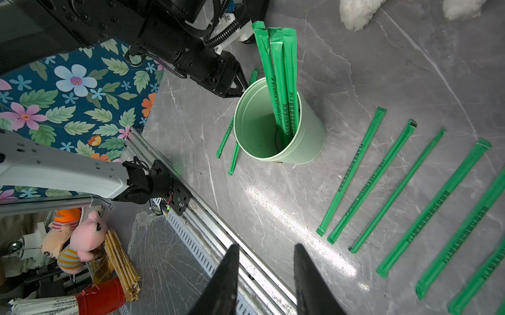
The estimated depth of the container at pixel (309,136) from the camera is 25.2 cm.
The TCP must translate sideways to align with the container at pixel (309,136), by 6.7 cm right.
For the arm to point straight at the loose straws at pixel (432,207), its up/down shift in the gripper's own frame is 9.6 cm down.
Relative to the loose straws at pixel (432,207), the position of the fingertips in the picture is lower.
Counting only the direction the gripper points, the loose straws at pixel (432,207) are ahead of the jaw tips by 13.9 cm.
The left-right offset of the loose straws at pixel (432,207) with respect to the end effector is 25.1 cm right.
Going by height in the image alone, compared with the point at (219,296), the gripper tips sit higher.
